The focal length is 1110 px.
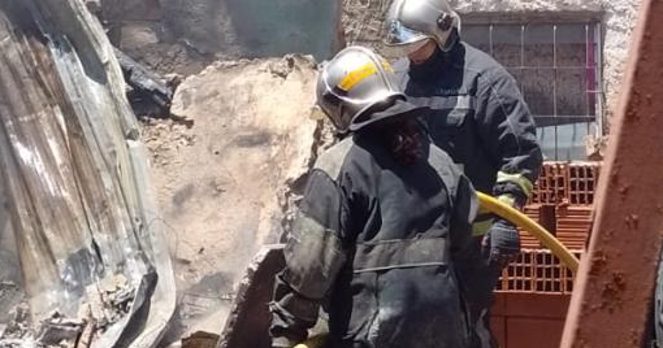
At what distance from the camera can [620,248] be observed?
1480 mm

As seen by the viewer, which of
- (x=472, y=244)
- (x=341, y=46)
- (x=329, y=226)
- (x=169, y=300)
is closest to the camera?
(x=329, y=226)

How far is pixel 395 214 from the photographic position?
418 centimetres

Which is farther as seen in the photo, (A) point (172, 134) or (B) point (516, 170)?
(A) point (172, 134)

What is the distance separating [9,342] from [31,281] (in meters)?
0.96

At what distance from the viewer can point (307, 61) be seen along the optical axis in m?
8.67

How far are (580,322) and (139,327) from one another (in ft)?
18.6

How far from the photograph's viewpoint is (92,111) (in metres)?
7.98

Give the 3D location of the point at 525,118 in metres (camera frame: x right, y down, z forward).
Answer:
(1.05, -0.30, 5.99)

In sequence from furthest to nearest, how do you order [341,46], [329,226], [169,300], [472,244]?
[341,46] → [169,300] → [472,244] → [329,226]

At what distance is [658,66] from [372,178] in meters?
2.75

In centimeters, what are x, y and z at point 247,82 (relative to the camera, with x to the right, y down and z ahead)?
(-66, -72, 874)

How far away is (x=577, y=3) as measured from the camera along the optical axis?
899 centimetres

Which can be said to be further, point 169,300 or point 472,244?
point 169,300

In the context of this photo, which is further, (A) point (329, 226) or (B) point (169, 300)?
(B) point (169, 300)

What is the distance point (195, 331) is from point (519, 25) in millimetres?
4329

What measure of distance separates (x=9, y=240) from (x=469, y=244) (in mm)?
4508

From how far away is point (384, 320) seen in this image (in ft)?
13.4

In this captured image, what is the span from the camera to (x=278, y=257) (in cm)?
552

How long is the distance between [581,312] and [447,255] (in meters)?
2.80

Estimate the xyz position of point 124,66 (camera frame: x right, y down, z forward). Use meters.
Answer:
(-1.63, -0.84, 8.66)

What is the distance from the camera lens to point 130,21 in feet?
30.9

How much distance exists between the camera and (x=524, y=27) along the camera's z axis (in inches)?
361
